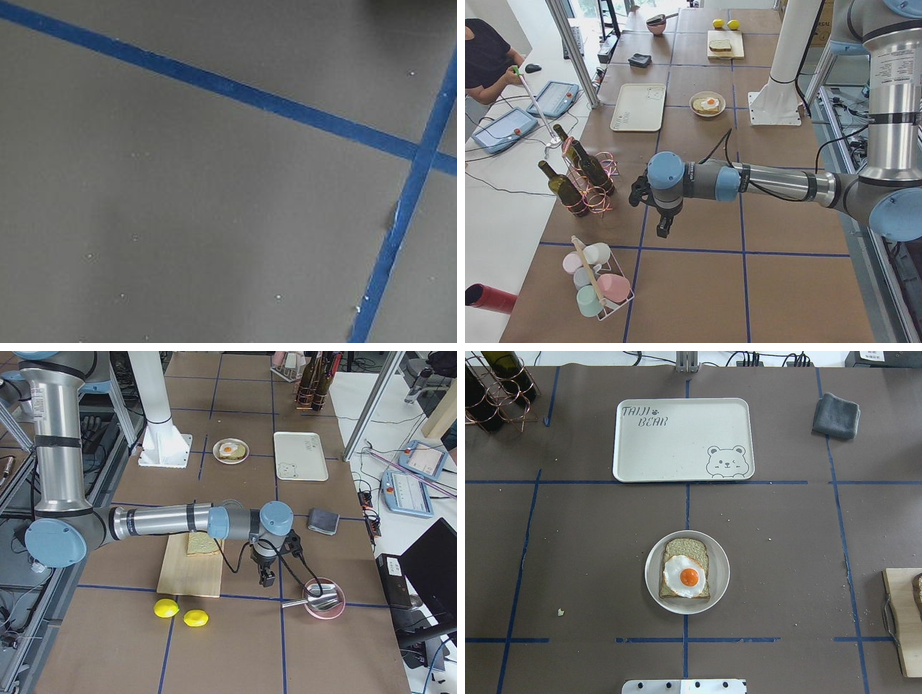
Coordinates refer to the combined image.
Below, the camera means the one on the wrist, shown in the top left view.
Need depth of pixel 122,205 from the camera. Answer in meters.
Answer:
0.350 meters, roughly.
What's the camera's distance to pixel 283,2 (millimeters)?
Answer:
Pixel 283,2 sits about 337 millimeters away.
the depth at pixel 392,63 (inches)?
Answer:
Its depth is about 13.0 inches.
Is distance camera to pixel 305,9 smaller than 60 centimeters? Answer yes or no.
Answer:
yes
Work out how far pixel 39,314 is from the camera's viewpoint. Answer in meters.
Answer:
The depth is 0.357 meters.
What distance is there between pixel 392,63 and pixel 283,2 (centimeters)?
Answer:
Roughly 7.0 centimeters in a straight line.
